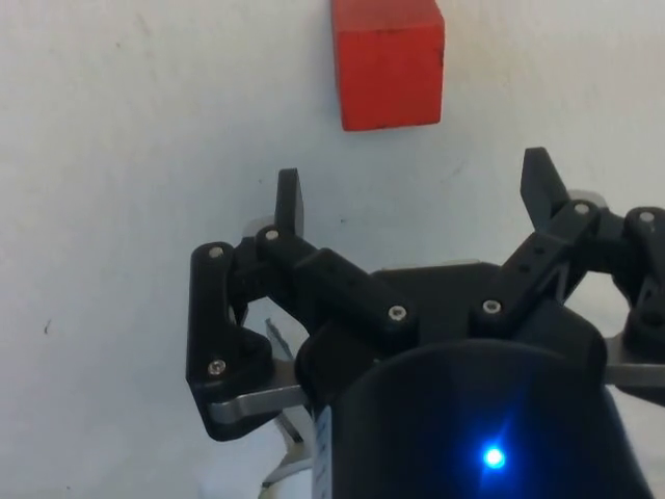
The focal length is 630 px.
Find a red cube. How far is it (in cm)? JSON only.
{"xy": [389, 41], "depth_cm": 28.2}
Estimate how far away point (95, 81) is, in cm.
33.7
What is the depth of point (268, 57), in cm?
33.4
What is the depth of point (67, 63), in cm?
33.0
